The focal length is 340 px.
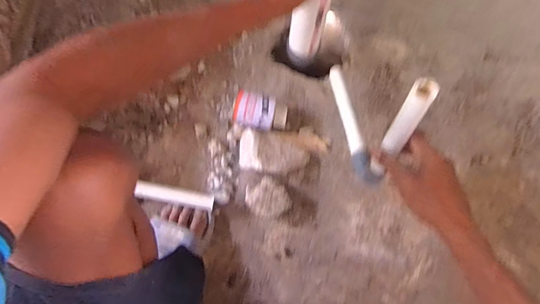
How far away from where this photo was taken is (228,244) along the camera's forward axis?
0.665 meters

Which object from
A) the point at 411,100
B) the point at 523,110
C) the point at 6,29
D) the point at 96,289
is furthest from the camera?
the point at 523,110

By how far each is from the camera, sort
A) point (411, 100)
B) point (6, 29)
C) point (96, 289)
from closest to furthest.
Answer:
point (96, 289) < point (411, 100) < point (6, 29)

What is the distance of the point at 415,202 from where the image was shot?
395 mm

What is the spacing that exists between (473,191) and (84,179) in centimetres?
70.2

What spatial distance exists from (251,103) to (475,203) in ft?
1.616

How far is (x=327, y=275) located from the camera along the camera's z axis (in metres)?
0.653

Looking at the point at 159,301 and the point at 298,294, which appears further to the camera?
the point at 298,294

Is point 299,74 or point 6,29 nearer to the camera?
point 6,29

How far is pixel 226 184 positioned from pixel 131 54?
40.8 centimetres

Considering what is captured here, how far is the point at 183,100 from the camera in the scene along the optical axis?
2.355ft

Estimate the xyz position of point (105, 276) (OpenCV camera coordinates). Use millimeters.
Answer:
(-137, 103, 281)

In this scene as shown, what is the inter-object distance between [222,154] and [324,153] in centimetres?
21.3

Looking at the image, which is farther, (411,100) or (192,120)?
(192,120)

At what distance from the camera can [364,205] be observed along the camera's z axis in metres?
0.682

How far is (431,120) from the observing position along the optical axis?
0.710 m

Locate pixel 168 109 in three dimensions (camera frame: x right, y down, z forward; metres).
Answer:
(-0.214, -0.090, 0.715)

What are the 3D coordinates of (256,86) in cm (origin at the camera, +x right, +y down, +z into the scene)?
(-2.9, -14.1, 73.1)

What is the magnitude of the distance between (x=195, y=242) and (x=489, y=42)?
0.644 metres

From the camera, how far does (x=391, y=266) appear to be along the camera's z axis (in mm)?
652

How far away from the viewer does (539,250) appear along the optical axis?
65.4cm

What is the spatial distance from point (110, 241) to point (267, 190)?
39.3 cm

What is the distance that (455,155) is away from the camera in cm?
69.7
